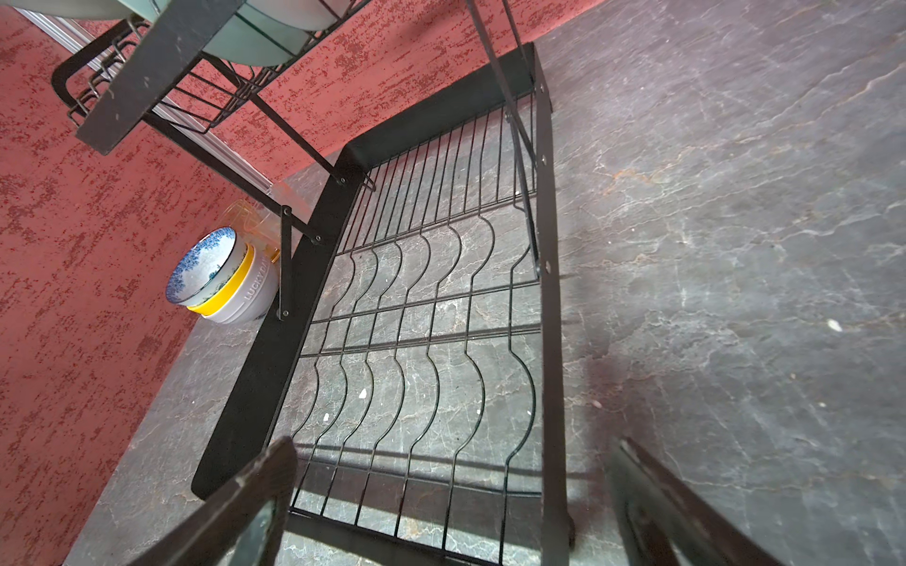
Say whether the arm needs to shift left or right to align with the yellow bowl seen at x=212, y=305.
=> Left
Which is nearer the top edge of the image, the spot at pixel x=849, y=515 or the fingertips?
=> The fingertips
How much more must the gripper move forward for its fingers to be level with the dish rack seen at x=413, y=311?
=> 20.5 cm
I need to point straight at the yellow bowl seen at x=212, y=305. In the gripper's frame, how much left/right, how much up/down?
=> Left 30.5 cm; down 13.4 cm
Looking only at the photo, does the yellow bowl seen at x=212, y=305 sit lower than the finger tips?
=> No
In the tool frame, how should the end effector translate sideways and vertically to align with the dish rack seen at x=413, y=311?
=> Left 3.0 cm; down 8.5 cm
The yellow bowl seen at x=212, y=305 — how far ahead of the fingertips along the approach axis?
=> 29.9 cm
